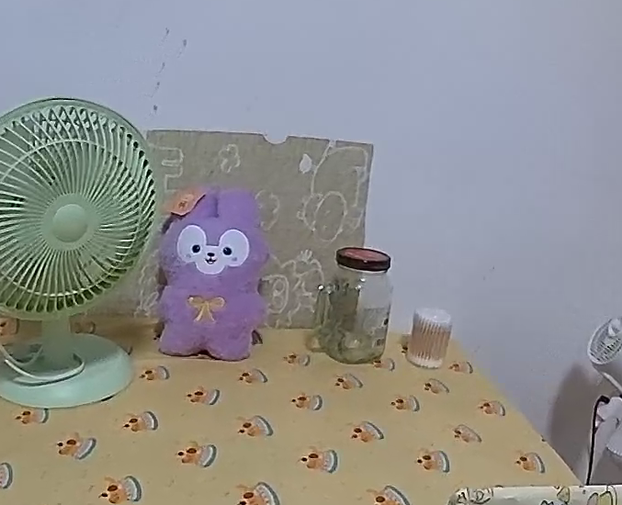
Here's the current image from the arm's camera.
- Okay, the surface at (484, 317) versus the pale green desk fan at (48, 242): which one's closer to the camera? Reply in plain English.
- The pale green desk fan at (48, 242), I think.
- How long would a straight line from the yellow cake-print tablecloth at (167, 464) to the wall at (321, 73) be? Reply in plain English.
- Around 54.6 centimetres.
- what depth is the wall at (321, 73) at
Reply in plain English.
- Roughly 76.1 centimetres from the viewpoint.
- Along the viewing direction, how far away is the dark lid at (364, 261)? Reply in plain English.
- I'd estimate 71.2 centimetres.
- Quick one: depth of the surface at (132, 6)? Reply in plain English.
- 68.4 centimetres or so.
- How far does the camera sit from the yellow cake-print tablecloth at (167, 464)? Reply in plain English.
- Approximately 47.1 centimetres.
